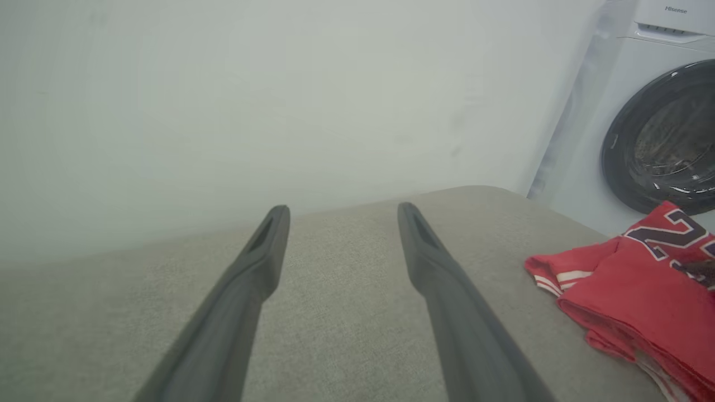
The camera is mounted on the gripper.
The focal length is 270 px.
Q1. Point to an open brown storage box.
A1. I don't see any open brown storage box in this image.

Q2. Does this frame include the washing machine? Return a boolean.
A2. true

